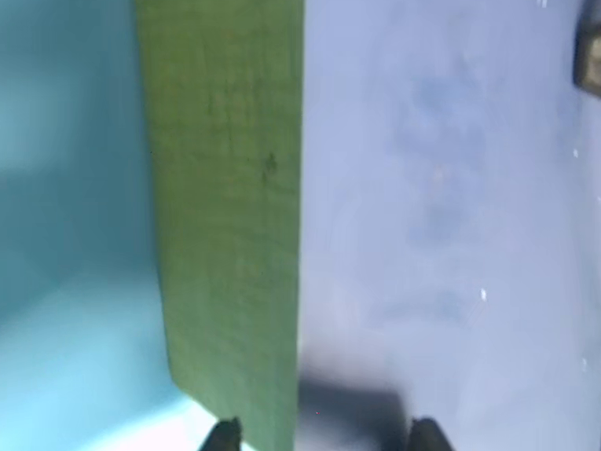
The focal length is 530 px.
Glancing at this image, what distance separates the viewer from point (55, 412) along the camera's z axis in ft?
0.447

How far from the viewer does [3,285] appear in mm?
122

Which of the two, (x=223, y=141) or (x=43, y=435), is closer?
(x=223, y=141)

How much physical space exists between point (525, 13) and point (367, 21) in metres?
0.051

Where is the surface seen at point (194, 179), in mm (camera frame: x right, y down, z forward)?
(-23, -10, 116)

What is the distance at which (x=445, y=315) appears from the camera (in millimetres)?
107

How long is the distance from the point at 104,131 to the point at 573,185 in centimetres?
12.4

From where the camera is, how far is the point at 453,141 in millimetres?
96

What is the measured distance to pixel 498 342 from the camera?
4.90 inches

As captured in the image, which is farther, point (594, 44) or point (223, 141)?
point (594, 44)

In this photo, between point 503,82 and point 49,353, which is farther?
point 49,353

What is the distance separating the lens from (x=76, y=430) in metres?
0.141

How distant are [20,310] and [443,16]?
108 millimetres

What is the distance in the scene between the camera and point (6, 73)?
0.367 ft

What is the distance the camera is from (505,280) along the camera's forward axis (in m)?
0.122

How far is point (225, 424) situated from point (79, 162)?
0.068 m

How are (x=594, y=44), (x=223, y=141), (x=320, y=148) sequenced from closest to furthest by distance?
(x=320, y=148) < (x=223, y=141) < (x=594, y=44)

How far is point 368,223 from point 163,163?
0.062 meters

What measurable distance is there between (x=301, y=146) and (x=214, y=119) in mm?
30

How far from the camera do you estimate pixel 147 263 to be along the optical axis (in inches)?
5.68

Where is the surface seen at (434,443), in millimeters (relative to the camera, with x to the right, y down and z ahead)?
(22, 32, 88)

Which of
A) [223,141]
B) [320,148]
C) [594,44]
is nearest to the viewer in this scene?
[320,148]

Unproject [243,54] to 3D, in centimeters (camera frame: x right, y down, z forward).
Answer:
(-1.0, -2.8, 9.0)
